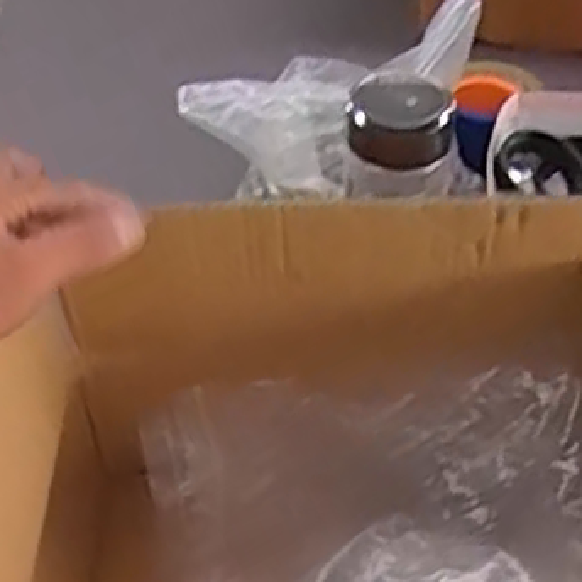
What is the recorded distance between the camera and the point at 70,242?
1.524 feet

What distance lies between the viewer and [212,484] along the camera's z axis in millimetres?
656

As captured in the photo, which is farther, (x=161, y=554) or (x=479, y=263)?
(x=161, y=554)

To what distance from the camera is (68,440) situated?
0.655 meters

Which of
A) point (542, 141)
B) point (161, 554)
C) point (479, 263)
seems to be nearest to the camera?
point (479, 263)

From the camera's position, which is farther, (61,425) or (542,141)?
(542,141)

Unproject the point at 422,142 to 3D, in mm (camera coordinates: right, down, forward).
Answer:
(82, -91, 684)

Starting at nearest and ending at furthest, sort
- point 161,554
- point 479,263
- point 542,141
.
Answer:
point 479,263, point 161,554, point 542,141

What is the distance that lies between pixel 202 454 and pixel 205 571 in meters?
0.073

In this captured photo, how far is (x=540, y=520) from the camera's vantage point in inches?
22.88

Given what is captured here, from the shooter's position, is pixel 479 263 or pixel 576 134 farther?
pixel 576 134

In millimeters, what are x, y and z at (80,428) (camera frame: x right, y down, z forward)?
(-126, 83, 654)

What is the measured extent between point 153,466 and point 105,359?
0.091 meters

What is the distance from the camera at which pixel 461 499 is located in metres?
0.602

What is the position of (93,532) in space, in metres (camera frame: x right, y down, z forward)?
(-0.119, 0.146, 0.656)

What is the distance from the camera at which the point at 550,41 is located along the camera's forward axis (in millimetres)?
1065

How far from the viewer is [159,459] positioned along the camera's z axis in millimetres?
680

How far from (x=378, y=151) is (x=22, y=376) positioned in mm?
259

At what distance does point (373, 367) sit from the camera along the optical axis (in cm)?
63.4

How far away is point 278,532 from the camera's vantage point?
2.085ft

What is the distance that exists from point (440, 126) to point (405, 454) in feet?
0.664

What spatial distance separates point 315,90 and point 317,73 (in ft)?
0.125

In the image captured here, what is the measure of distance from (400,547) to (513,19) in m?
0.638
